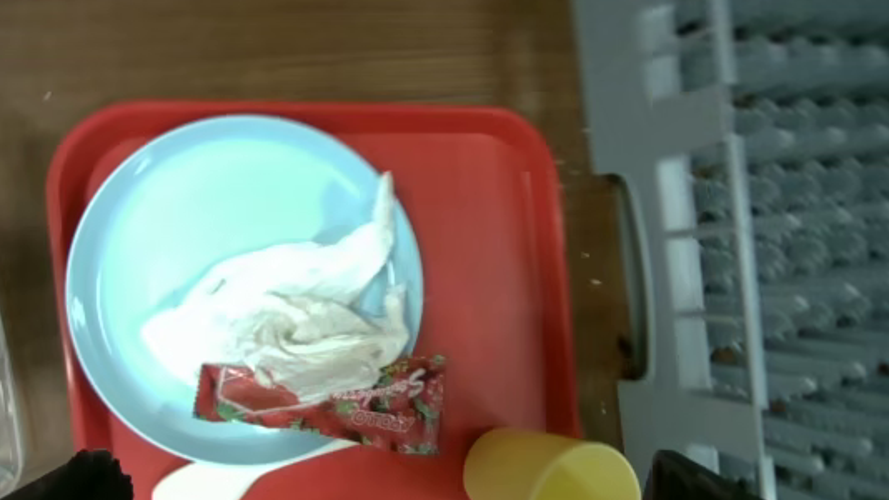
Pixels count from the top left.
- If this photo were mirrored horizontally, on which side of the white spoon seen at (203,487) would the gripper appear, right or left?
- Left
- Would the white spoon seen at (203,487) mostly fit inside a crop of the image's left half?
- Yes
